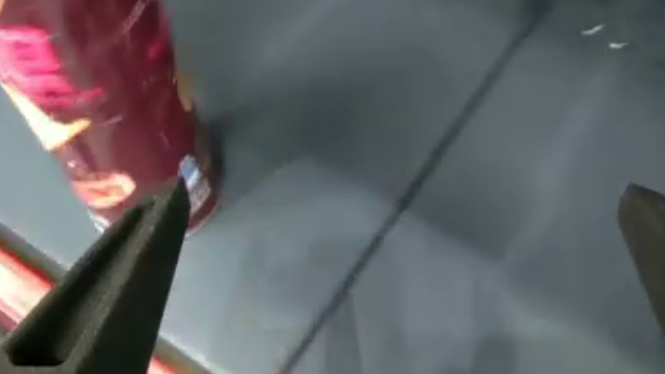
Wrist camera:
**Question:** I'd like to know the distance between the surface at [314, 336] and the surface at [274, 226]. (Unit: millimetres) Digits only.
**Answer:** 64

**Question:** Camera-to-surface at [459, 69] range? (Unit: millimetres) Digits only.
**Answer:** 361

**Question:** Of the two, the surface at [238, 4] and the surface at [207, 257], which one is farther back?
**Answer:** surface at [238, 4]

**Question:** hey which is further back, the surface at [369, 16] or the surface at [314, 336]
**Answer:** surface at [369, 16]

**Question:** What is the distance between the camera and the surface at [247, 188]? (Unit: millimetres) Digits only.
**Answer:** 310

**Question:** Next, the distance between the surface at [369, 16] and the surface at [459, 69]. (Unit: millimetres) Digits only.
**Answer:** 73

